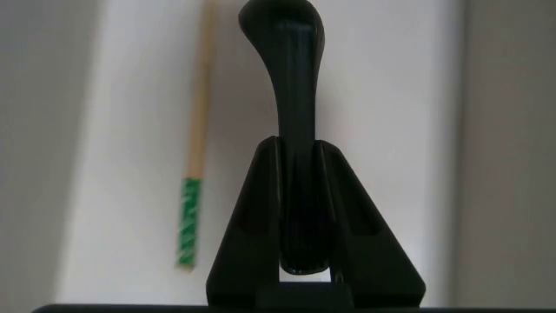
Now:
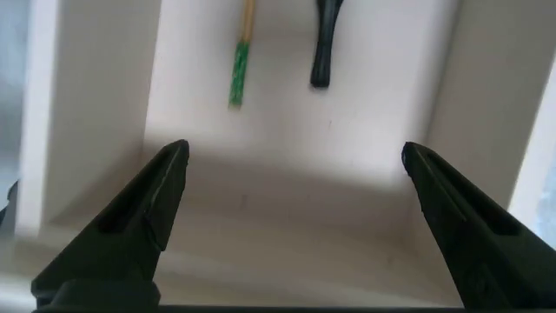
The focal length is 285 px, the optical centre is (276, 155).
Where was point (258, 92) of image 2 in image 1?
[216, 247]
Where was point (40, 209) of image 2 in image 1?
out of view
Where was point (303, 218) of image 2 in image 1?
out of view
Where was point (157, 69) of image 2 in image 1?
[67, 232]
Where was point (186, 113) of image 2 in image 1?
[111, 291]
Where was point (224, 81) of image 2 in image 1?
[167, 237]
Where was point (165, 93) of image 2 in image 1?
[79, 265]
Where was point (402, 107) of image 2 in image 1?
[418, 245]
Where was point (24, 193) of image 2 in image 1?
out of view
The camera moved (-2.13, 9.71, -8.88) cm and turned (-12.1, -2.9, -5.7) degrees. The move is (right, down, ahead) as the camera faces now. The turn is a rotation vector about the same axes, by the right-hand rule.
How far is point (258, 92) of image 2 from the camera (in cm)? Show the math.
Match in image 1: (216, 247)
Lens distortion: small
With the camera's turn undone = (216, 247) rotated by (12.1, 2.9, 5.7) degrees = (228, 178)
Shift in y = 178 − 92 = 86 px
Pixels from centre = 178 − 155 = 23 px
Depth = (focal length × move down − pixels from centre × move ahead) ÷ shift = (285 × 9.71 − 23 × (-8.88)) ÷ 86 = (2767.35 − (-204.24)) ÷ 86 = 2971.59 ÷ 86 = 34.6 cm
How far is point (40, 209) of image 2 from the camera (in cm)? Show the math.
Match in image 1: out of view, so can't triangulate
Depth by eye ≈ 20.8 cm
